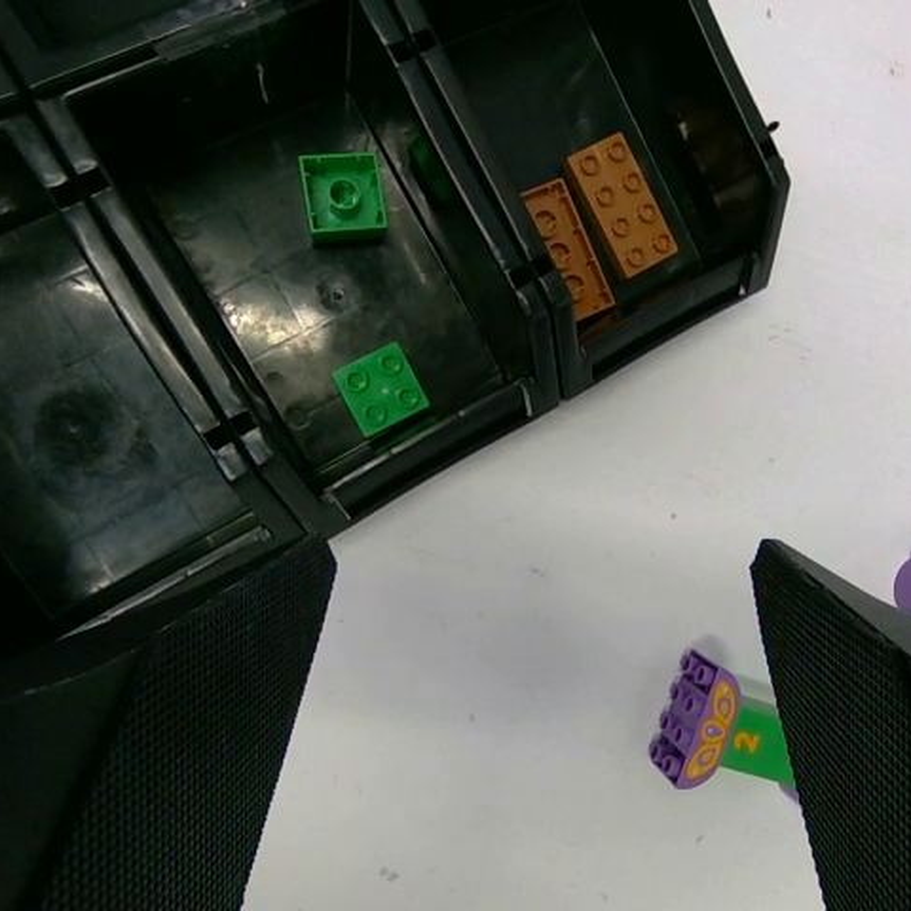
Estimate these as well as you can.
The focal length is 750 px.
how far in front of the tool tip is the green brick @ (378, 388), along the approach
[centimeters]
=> 14.5 cm.
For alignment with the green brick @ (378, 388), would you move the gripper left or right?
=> My answer: left.
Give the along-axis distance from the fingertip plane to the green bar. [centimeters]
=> 4.4 cm more.
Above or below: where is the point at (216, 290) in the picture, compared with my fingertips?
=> The point at (216, 290) appears above the fingertips in the picture.
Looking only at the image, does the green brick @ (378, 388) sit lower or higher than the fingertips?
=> The green brick @ (378, 388) is higher in the image.
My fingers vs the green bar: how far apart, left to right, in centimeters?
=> Just about 10.1 cm to the right.
